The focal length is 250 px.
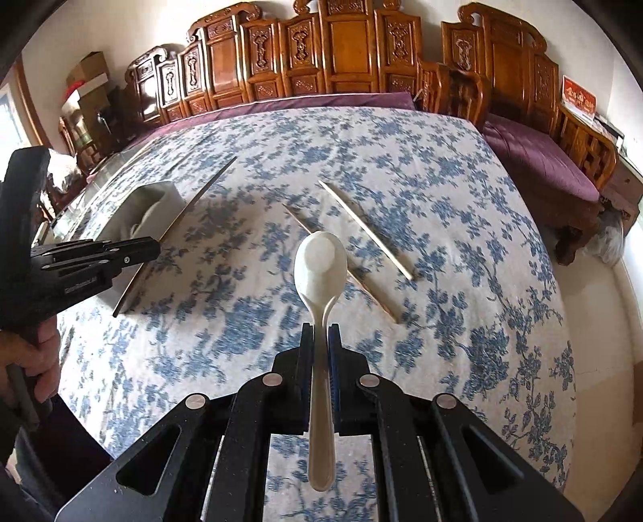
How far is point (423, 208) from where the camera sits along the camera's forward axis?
0.959ft

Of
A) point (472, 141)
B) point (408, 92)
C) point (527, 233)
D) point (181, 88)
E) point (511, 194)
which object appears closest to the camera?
point (527, 233)

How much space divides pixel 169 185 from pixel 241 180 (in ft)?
0.400

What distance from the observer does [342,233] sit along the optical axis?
0.280 m

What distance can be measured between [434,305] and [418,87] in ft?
3.777

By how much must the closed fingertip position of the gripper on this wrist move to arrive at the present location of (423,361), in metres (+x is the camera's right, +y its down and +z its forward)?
(0.087, 0.040, 0.058)

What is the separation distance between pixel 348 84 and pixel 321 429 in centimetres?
132.6

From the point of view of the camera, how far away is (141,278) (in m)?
0.278

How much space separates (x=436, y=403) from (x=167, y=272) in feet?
1.051

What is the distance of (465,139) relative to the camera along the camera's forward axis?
410 millimetres

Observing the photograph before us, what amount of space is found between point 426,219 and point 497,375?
19.8 cm

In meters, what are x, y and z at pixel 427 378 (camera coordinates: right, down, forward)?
(0.089, 0.089, 0.178)

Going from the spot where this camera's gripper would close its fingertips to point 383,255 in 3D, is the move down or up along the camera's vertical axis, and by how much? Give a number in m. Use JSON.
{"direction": "up", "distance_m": 0.053}

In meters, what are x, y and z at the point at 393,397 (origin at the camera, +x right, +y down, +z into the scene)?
(0.024, 0.041, 0.070)

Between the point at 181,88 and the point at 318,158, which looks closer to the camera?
the point at 318,158

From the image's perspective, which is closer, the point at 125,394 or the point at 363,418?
the point at 363,418

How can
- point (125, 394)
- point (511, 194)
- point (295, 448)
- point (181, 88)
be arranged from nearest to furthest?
point (295, 448) → point (125, 394) → point (511, 194) → point (181, 88)

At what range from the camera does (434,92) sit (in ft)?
1.912

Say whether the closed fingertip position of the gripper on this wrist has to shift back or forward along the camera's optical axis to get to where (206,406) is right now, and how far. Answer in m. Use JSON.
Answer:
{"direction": "back", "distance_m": 0.065}

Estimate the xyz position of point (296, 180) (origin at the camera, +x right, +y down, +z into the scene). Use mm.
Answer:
(-36, -135, 352)

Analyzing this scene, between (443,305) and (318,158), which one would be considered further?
(318,158)

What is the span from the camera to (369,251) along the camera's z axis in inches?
10.24

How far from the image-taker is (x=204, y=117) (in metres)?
1.074

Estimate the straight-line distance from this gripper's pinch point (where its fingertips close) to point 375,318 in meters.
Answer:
0.100

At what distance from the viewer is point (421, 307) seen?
216 millimetres

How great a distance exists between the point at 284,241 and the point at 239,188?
0.152 m

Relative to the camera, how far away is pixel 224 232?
30.7cm
